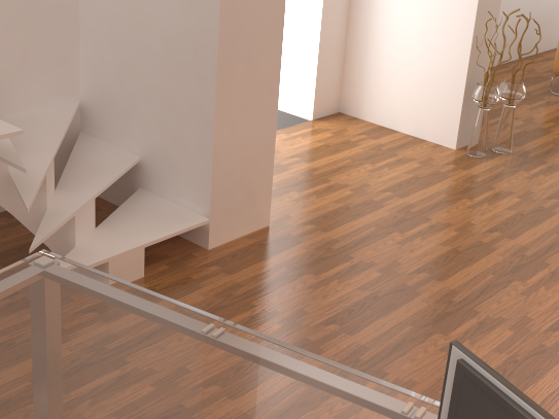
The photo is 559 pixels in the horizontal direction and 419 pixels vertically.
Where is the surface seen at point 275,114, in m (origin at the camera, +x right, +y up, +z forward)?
(-0.02, 0.53, 5.09)

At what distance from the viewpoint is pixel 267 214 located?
5.34m

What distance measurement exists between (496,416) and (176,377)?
1.00 meters

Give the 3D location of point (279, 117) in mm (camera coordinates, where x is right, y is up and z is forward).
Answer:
(1, 816, 8115)

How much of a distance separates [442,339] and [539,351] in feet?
1.51

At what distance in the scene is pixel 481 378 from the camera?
1.98m

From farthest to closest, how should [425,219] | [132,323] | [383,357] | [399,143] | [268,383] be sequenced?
[399,143] → [425,219] → [383,357] → [132,323] → [268,383]

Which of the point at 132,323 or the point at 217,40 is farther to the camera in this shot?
the point at 217,40

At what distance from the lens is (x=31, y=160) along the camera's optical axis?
453cm

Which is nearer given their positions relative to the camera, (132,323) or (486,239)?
(132,323)

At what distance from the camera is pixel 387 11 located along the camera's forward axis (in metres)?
6.94

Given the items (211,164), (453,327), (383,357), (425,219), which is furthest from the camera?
(425,219)

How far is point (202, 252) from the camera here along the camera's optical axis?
500cm

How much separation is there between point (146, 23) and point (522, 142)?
11.4ft

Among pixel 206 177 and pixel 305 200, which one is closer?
pixel 206 177

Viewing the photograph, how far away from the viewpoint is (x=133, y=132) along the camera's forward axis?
5.20 m

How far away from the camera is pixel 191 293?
457 cm

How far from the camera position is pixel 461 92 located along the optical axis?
22.0ft

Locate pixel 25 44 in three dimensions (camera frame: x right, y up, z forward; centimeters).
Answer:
(-140, 91, 505)

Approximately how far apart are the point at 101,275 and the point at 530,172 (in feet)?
13.8

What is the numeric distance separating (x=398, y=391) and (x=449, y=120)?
14.7 feet

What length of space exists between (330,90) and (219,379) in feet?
16.3

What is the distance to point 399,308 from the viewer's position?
15.0 ft
